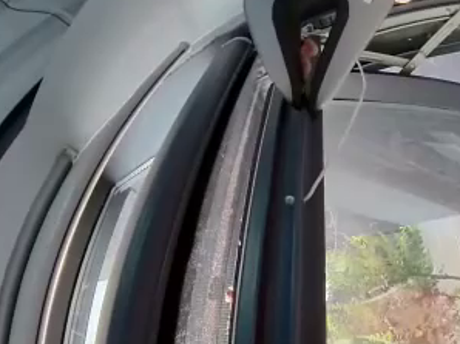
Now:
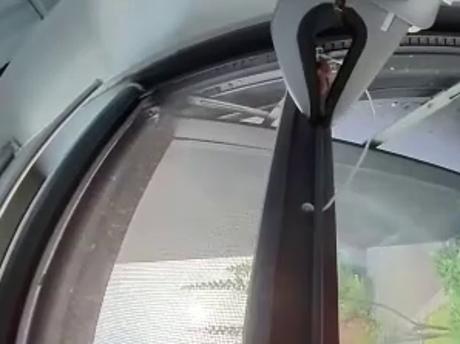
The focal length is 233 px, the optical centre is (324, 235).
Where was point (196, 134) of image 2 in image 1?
hidden
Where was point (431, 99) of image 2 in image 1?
out of view
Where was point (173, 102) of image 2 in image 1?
hidden
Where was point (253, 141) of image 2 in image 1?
[389, 94]
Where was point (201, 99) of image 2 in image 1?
hidden
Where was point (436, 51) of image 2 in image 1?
out of view
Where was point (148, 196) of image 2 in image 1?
hidden
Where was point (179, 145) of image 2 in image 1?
hidden
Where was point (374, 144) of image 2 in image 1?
out of view
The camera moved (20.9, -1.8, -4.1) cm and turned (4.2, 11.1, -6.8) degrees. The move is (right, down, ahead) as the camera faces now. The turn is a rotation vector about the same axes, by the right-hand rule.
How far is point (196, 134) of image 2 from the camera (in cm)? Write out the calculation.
Same point in image 1: hidden, so can't triangulate
Estimated depth ≈ 42.0 cm
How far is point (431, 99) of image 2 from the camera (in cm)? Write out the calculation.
Same point in image 1: out of view, so can't triangulate
Estimated depth ≈ 39.0 cm
